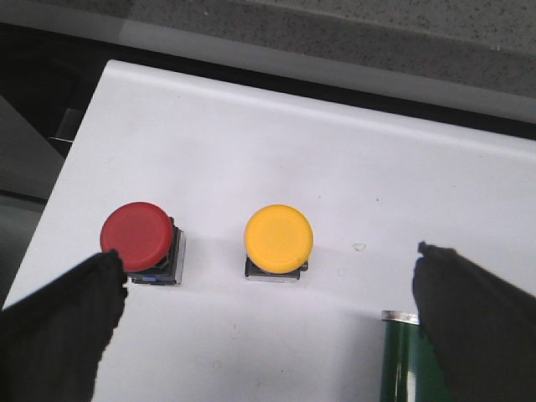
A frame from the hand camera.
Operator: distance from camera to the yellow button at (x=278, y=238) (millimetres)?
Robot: It's roughly 225 millimetres from the lens.
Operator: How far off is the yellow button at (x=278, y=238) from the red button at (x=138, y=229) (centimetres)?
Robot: They're about 7.6 centimetres apart.
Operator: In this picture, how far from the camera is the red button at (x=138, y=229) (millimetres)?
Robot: It's roughly 223 millimetres from the lens.
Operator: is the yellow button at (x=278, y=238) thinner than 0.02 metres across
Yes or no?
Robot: No
